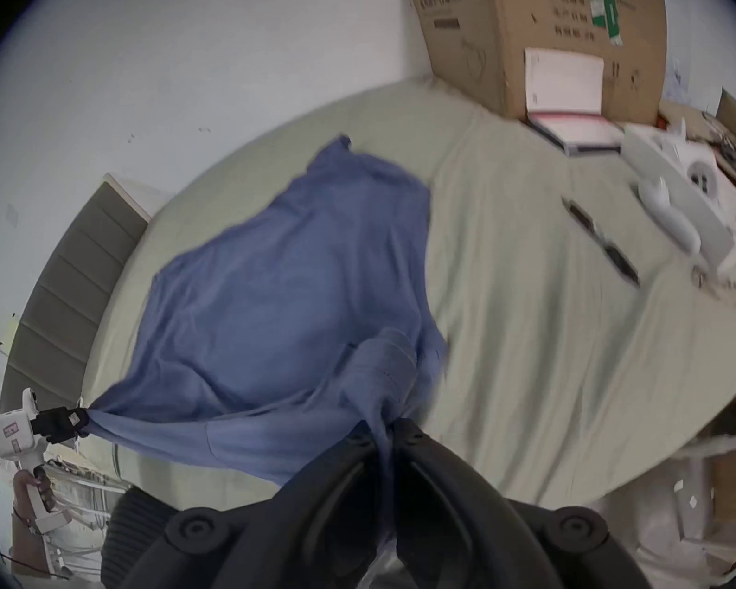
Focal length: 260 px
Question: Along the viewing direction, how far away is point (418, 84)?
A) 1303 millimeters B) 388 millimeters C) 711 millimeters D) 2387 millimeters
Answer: C)

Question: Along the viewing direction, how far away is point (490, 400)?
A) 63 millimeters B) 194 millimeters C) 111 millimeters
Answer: B)

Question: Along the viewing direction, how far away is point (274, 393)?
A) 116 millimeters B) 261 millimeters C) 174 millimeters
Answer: B)

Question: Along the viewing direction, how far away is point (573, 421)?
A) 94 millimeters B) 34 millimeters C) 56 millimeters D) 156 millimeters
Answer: D)

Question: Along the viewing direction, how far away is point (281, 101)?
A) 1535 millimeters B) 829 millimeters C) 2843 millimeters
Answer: B)

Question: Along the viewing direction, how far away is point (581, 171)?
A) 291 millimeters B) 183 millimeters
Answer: A)

